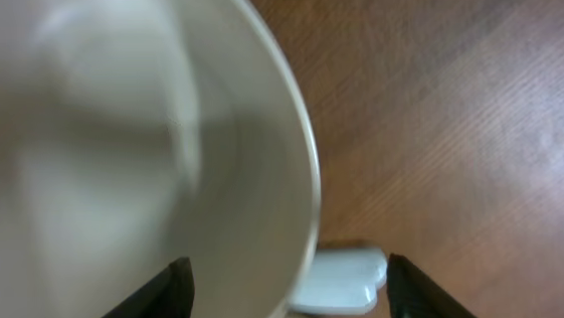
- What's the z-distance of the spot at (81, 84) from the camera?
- 15.8 cm.
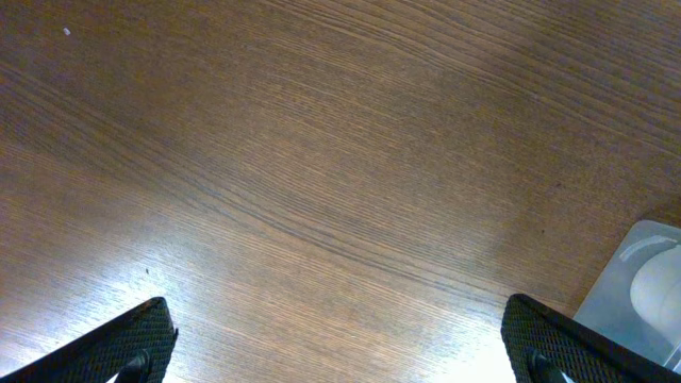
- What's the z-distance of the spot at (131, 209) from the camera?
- 29.0 cm.
